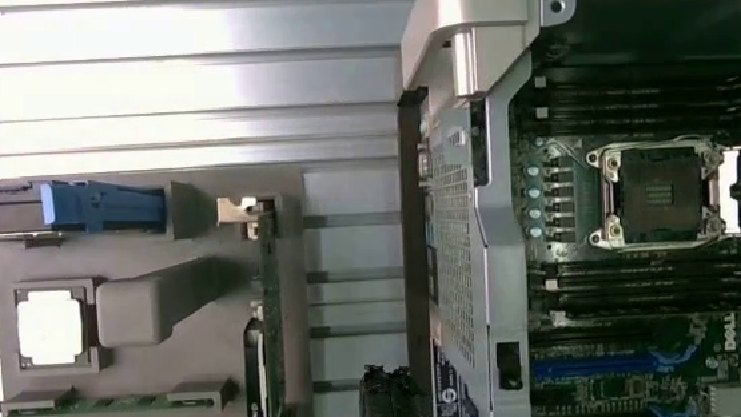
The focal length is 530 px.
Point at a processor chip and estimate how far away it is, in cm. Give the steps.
Pixel: (660, 179)
Opposite edges: (660, 149), (660, 241)
Size in the image = 241 - 149 = 92 px
True size ≈ 6.4 cm
Depth = focal length * true size / size in the image = 530 * 6.4 / 92 = 36.9 cm
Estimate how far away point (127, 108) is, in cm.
37.1
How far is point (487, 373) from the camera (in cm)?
21.6
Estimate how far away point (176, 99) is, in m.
0.372
